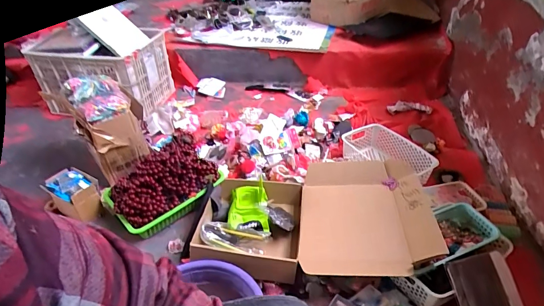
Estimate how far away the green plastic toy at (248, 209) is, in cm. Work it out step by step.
Endpoints: (264, 188), (264, 232)
Real span ≈ 12.7 cm
Span in pixels = 232 − 188 = 44 px
Focal length ≈ 360 px
Distance = focal length × real span ÷ span in pixels = 360 × 12.7 ÷ 44 = 103.9 cm
